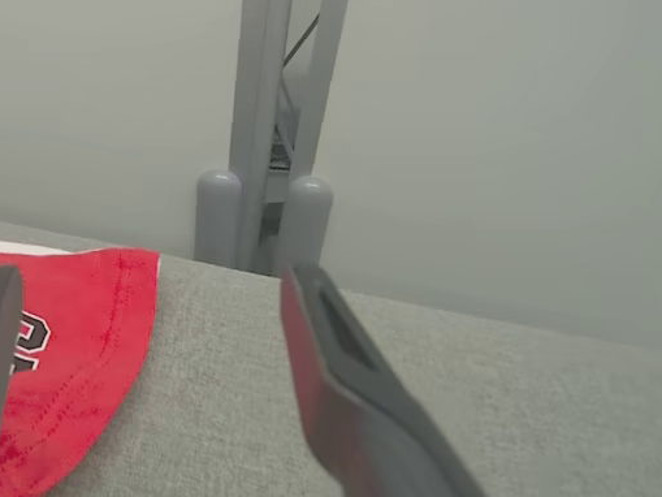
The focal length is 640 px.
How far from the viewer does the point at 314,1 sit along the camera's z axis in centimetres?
42.2

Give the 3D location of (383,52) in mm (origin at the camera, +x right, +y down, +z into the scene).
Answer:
(35, -131, 445)

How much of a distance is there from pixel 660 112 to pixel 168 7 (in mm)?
319

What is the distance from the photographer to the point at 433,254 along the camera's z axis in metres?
0.56

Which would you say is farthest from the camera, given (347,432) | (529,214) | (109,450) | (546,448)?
(529,214)

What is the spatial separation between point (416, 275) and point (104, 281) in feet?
1.12

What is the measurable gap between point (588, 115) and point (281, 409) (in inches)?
12.54

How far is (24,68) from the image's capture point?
44.4cm

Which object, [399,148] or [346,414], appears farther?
[399,148]

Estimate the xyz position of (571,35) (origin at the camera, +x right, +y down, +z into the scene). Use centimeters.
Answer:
(14.3, -13.1, 43.1)

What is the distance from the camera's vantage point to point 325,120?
484 millimetres

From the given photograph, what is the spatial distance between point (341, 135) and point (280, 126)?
0.04m

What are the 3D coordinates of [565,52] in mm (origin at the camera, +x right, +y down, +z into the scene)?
(141, -122, 438)

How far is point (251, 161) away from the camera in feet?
1.66

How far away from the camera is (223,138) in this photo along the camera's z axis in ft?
1.61

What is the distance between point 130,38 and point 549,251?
1.149 feet

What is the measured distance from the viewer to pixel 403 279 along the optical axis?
1.901 feet

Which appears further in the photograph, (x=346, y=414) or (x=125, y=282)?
(x=125, y=282)

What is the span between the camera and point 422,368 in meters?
0.29

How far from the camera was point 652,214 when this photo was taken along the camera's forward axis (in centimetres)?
51.5

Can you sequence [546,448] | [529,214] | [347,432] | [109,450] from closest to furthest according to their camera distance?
1. [347,432]
2. [109,450]
3. [546,448]
4. [529,214]

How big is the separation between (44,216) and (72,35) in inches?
7.24

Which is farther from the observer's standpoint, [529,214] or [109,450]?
[529,214]
